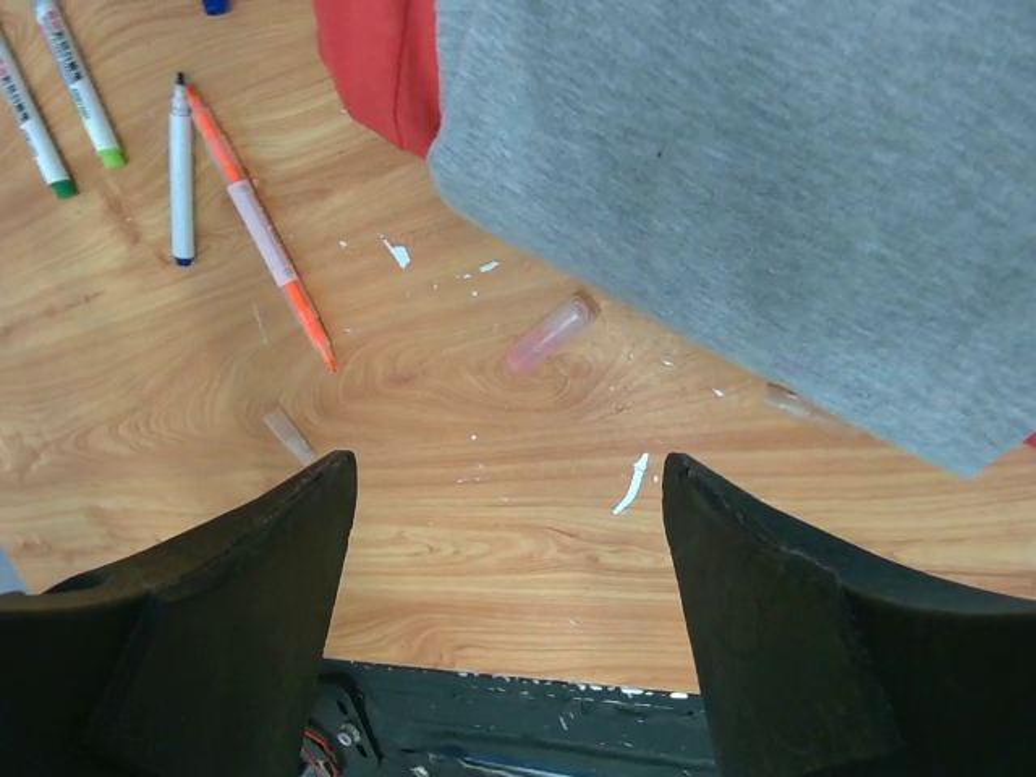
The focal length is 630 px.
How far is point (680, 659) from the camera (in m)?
0.285
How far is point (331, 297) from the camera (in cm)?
28.8
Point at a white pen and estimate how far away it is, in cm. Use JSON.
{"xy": [182, 161], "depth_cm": 28.4}
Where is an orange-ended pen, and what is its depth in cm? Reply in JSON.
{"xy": [238, 186], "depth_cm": 27.5}
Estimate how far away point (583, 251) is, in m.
0.205
